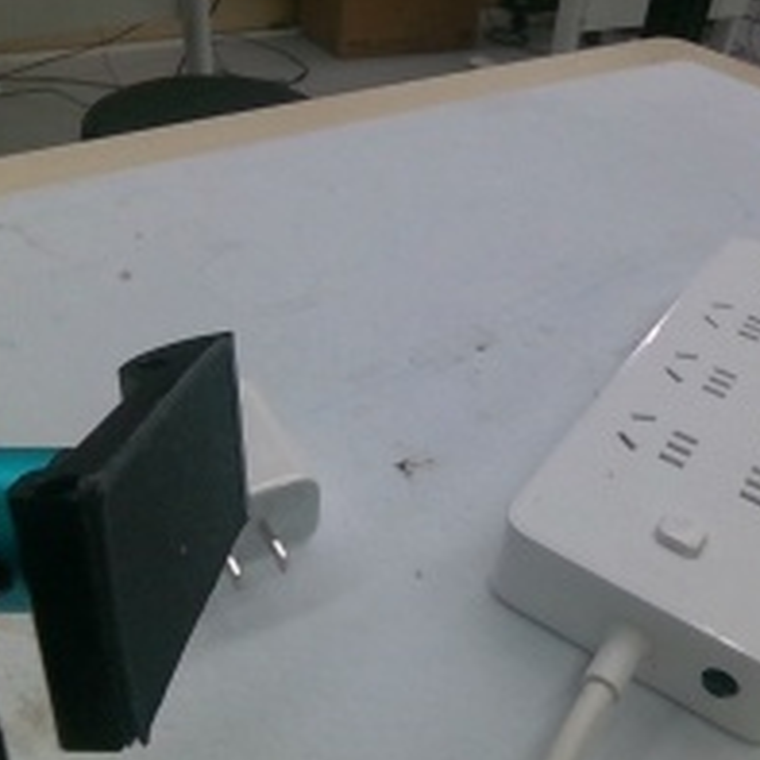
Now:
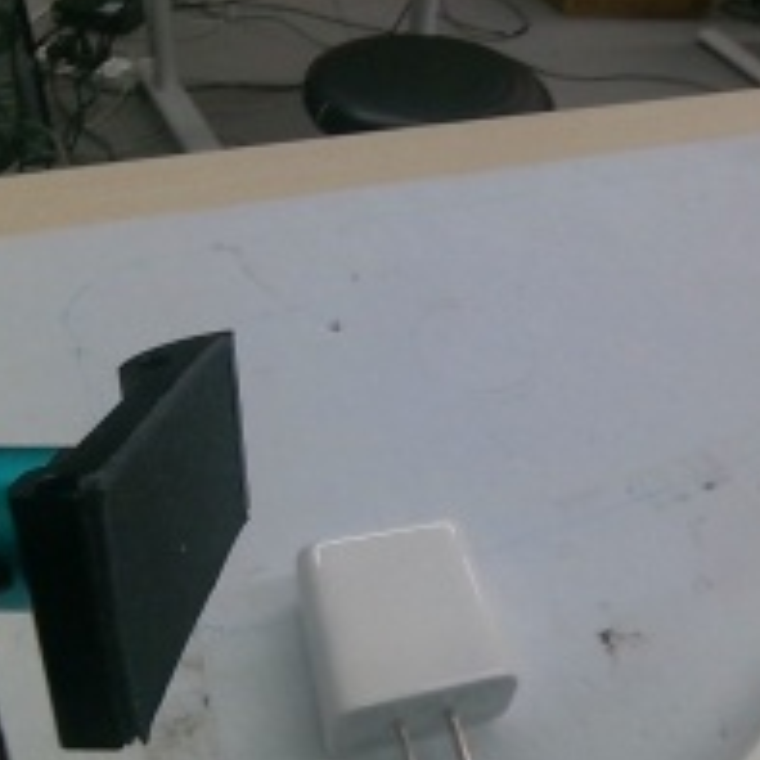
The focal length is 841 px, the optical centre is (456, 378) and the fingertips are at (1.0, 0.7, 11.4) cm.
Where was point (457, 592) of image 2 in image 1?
[256, 429]
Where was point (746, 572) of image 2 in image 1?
[518, 404]
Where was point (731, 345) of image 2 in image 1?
[490, 246]
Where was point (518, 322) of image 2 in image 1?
[298, 252]
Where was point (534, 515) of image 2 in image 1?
[329, 389]
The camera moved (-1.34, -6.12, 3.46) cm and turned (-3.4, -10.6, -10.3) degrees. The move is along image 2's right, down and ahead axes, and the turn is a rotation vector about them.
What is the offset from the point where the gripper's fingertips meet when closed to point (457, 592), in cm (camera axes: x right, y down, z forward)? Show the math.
Same point in image 1: (256, 429)
Lens distortion: small
Without the rotation = (256, 429) rotated by (3.4, 10.6, 10.3) degrees = (413, 357)
Disparity in y = 357 - 592 = -235 px
Pixels from centre = 357 - 378 = -21 px
Depth = (focal length · move down - pixels from centre · move ahead) / disparity = (841 · (-6.12) - (-21) · 3.46) / (-235) = (-5146.92 - (-72.66)) / (-235) = -5074.26 / (-235) = 21.6 cm
Right of the camera = (x - centre x) · depth / focal length = (457 - 456) · 21.6 / 841 = 0.0 cm
Down from the camera = (y - centre y) · depth / focal length = (592 - 378) · 21.6 / 841 = 5.5 cm
From the fingertips = (right, down, depth) - fingertips = (0.0, 5.5, 21.6) - (1.0, 0.7, 11.4) = (-1.0, 4.8, 10.2) cm
Between the fingers? no
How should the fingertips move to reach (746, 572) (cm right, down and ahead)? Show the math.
Same point in image 1: (518, 404)
Lens distortion: small
Without the rotation = (518, 404) rotated by (3.4, 10.6, 10.3) degrees = (676, 380)
Disparity in y = 380 - 572 = -192 px
Pixels from centre = 380 - 378 = 2 px
Depth = (focal length · move down - pixels from centre · move ahead) / disparity = (841 · (-6.12) - 2 · 3.46) / (-192) = (-5146.92 - 6.92) / (-192) = -5153.84 / (-192) = 26.8 cm
Right of the camera = (x - centre x) · depth / focal length = (746 - 456) · 26.8 / 841 = 9.2 cm
Down from the camera = (y - centre y) · depth / focal length = (572 - 378) · 26.8 / 841 = 6.2 cm
From the fingertips = (right, down, depth) - fingertips = (9.2, 6.2, 26.8) - (1.0, 0.7, 11.4) = (8.2, 5.5, 15.4) cm
Between the fingers? no
